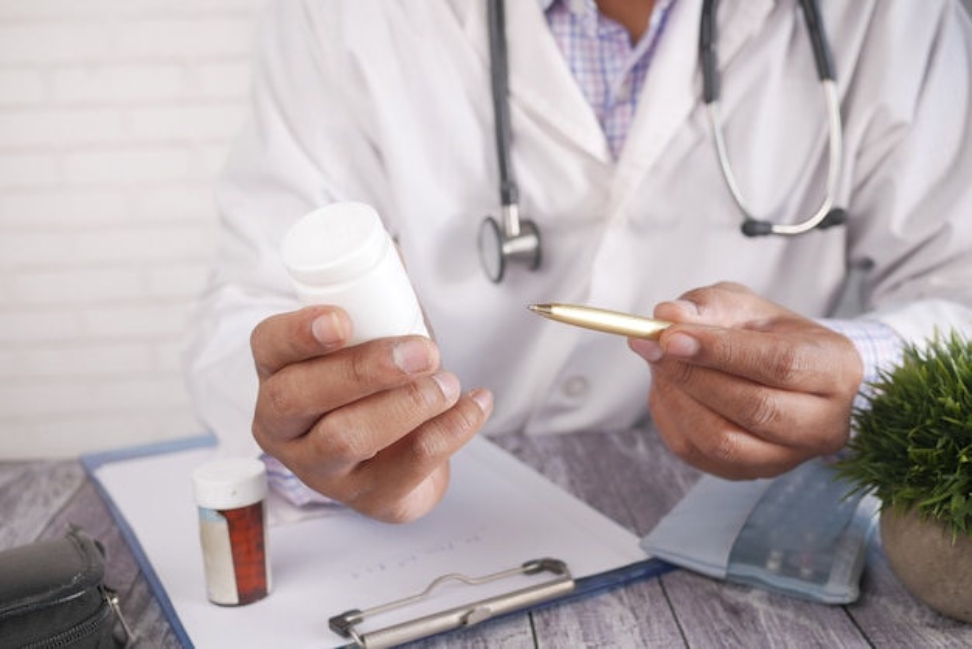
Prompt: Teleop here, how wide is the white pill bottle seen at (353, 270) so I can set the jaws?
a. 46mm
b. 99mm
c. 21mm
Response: a. 46mm

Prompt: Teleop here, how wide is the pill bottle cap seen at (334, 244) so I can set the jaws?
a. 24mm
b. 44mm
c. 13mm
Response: b. 44mm

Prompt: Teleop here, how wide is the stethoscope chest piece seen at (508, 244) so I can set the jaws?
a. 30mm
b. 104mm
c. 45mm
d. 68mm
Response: c. 45mm

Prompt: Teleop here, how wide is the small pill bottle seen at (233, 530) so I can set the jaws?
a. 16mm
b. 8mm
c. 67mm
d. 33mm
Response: d. 33mm

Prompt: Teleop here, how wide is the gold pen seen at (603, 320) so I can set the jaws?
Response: 9mm

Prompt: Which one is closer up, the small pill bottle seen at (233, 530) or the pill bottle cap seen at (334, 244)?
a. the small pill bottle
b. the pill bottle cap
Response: b. the pill bottle cap

